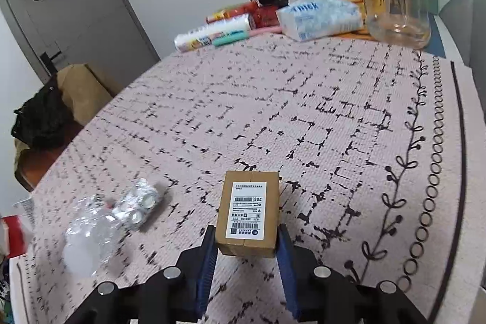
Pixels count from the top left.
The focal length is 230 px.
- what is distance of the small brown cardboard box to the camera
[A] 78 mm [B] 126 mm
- B
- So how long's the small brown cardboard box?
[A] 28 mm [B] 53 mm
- B
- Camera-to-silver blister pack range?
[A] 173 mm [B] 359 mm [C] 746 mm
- A
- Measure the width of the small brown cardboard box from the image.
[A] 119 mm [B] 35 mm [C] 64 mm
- B
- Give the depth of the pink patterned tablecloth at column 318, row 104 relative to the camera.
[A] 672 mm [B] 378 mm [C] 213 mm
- C
